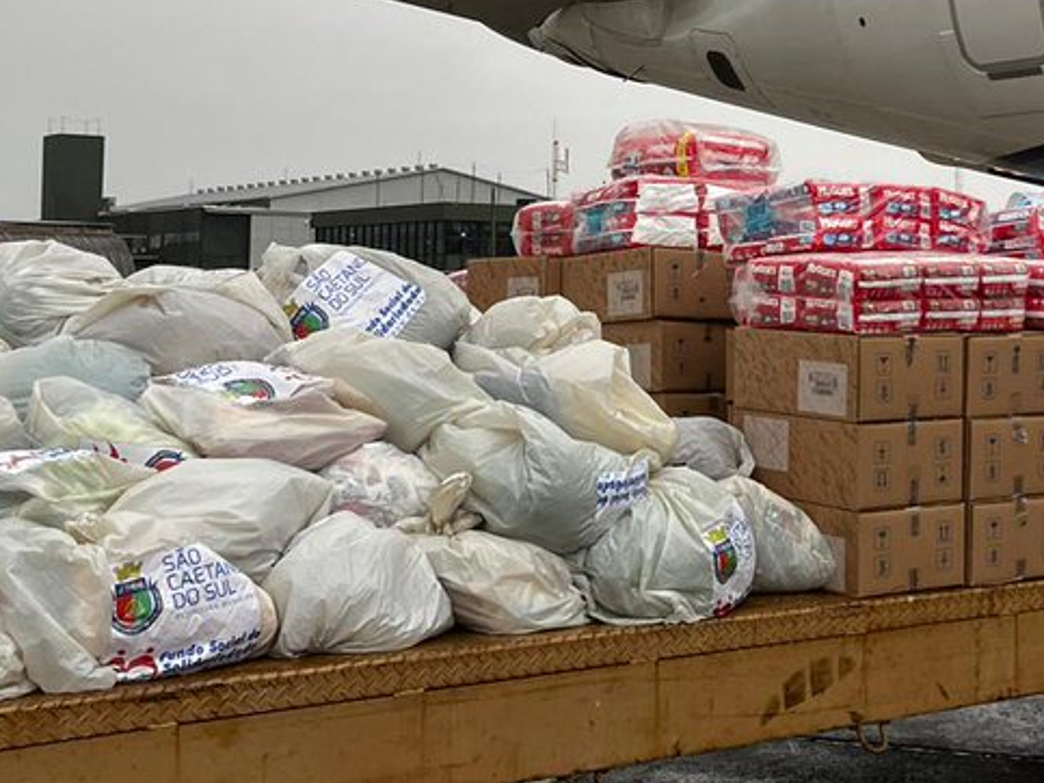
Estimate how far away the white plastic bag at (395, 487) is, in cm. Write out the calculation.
Endpoints: (322, 471), (468, 522)
Actual size ≈ 29.8 cm
Apparent size = √((468 − 322)² + (522 − 471)²) = 155 px
Focal length ≈ 1720 px
Depth = focal length × actual size / apparent size = 1720 × 29.8 / 155 = 330.7 cm
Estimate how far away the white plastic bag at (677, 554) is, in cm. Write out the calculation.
Endpoints: (578, 561), (756, 561)
Actual size ≈ 34.6 cm
Apparent size = 756 − 578 = 178 px
Depth = focal length × actual size / apparent size = 1720 × 34.6 / 178 = 334.3 cm
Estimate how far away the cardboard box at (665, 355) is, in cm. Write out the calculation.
Endpoints: (601, 333), (729, 333)
Actual size ≈ 33.6 cm
Apparent size = 729 − 601 = 128 px
Depth = focal length × actual size / apparent size = 1720 × 33.6 / 128 = 451.5 cm
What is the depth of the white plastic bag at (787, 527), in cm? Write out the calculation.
Endpoints: (748, 475), (783, 594)
Actual size ≈ 25.7 cm
Apparent size = √((783 − 748)² + (594 − 475)²) = 124 px
Depth = focal length × actual size / apparent size = 1720 × 25.7 / 124 = 356.5 cm
